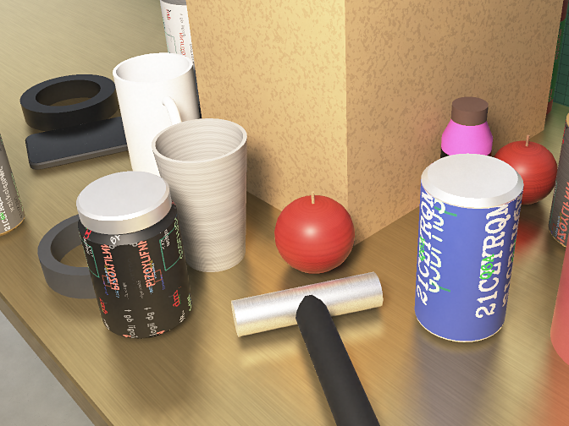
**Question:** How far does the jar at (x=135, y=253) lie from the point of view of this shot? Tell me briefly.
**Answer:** About 49.5 cm.

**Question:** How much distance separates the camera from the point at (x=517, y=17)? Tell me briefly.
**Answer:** Maybe 65.9 cm.

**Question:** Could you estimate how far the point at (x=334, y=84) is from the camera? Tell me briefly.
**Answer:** Around 54.7 cm.

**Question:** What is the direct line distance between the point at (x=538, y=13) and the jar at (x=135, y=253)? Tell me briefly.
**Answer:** Roughly 44.4 cm.

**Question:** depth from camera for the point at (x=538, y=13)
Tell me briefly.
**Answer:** It's roughly 68.0 cm from the lens.

